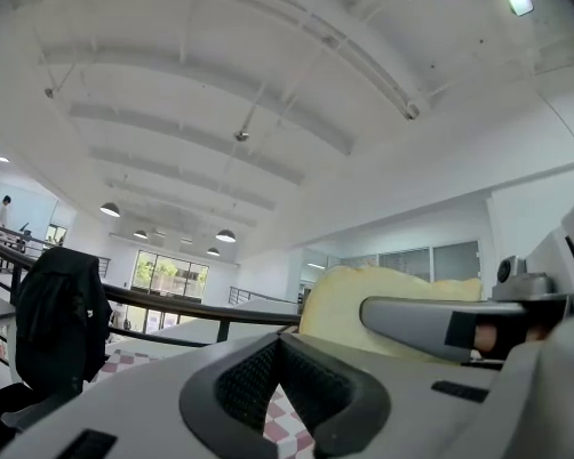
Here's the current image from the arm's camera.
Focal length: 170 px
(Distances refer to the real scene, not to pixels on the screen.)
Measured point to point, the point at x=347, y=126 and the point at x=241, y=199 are 320 cm apart.
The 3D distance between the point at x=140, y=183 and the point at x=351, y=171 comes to 557 cm.
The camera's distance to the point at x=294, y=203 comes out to 414 cm.
